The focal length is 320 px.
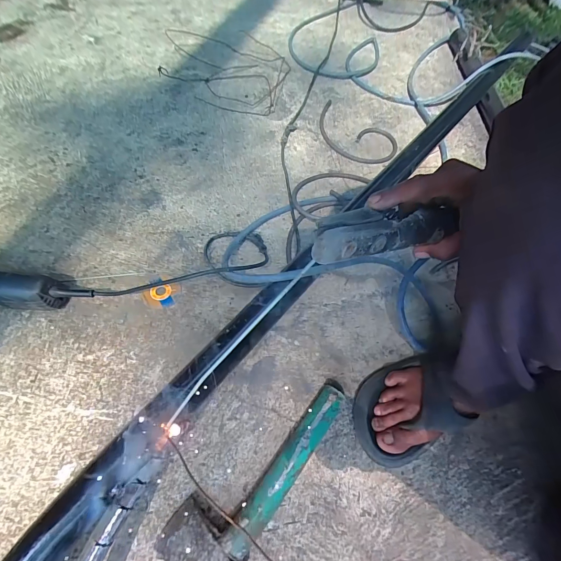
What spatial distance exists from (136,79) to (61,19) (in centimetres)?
34.9

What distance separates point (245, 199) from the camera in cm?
62.6

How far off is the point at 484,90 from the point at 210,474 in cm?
99.7

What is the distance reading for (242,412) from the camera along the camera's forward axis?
434 mm

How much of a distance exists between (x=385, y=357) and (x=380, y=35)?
109.6 centimetres

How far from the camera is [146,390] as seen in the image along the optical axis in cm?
43.9

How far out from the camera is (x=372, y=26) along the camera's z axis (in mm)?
1083

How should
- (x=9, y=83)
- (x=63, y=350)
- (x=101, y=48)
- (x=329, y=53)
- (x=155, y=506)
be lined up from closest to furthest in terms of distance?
1. (x=155, y=506)
2. (x=63, y=350)
3. (x=9, y=83)
4. (x=101, y=48)
5. (x=329, y=53)

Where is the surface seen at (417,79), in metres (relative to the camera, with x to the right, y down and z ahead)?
(0.392, -0.575, 0.910)

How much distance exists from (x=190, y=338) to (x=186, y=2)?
3.733 feet

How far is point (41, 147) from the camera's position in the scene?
654 millimetres

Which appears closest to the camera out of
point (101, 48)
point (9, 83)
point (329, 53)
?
point (9, 83)

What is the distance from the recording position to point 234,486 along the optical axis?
1.288 feet

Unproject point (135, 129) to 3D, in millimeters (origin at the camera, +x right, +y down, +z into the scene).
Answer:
(-317, -329, 697)

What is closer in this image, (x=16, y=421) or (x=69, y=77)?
(x=16, y=421)

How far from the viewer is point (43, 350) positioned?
1.493 ft

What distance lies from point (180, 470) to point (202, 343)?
0.535 feet

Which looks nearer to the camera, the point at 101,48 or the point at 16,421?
the point at 16,421

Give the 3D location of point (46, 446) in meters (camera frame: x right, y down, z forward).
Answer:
(-0.292, 0.207, 0.398)

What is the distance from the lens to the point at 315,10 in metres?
1.079

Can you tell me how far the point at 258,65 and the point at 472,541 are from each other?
104.2 cm

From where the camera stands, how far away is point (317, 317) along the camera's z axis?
20.07 inches
